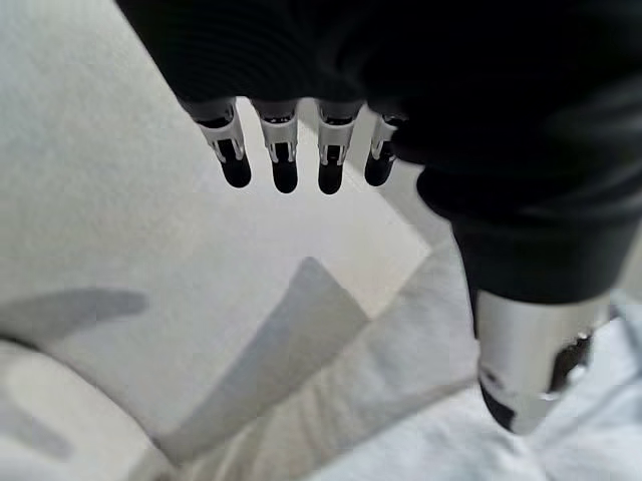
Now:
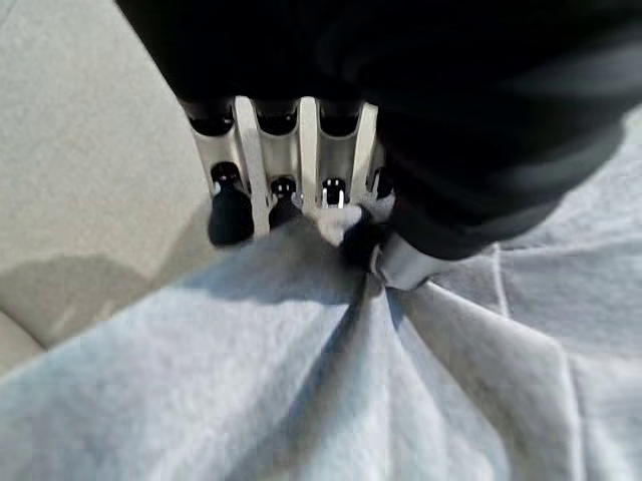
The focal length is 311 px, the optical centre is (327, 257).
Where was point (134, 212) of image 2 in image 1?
[228, 328]
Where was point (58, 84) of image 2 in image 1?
[192, 243]
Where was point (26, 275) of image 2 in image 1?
[140, 373]
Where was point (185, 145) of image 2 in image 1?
[269, 281]
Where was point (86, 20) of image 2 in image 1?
[217, 203]
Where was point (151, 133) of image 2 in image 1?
[248, 273]
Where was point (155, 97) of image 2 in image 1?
[254, 249]
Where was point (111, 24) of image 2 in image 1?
[232, 205]
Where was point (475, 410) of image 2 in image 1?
out of view
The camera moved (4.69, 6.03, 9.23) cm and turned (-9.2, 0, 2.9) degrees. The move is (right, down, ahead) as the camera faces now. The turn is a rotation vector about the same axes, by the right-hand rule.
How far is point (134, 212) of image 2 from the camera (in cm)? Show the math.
Match in image 1: (228, 328)
Lens distortion: small
With the camera's turn undone = (228, 328) rotated by (9.2, 0, -2.9) degrees = (233, 282)
Shift in x = 233 - 134 = 99 px
Pixels from centre = 233 - 327 = -94 px
Depth = (focal length * move right - pixels from centre * move ahead) / shift = (311 * 4.69 - (-94) * 9.23) / 99 = (1458.59 - (-867.62)) / 99 = 2326.21 / 99 = 23.5 cm
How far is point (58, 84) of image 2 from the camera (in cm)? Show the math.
Match in image 1: (192, 243)
Lens distortion: small
With the camera's turn undone = (192, 243) rotated by (9.2, 0, -2.9) degrees = (188, 199)
Shift in x = 188 - 58 = 130 px
Pixels from centre = 188 - 327 = -139 px
Depth = (focal length * move right - pixels from centre * move ahead) / shift = (311 * 4.69 - (-139) * 9.23) / 130 = (1458.59 - (-1282.97)) / 130 = 2741.56 / 130 = 21.1 cm
